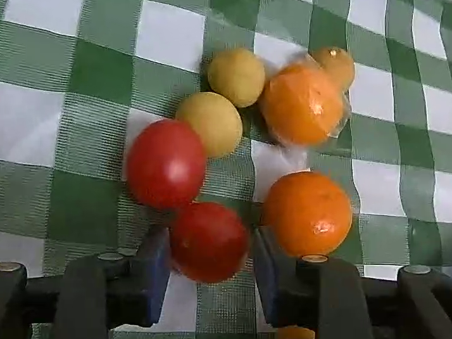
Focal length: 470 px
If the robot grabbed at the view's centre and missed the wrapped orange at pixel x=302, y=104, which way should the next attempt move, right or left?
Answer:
right
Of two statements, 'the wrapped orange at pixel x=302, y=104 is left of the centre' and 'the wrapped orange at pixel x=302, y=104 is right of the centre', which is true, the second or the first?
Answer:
the second
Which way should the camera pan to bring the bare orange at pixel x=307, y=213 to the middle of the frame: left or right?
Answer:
right
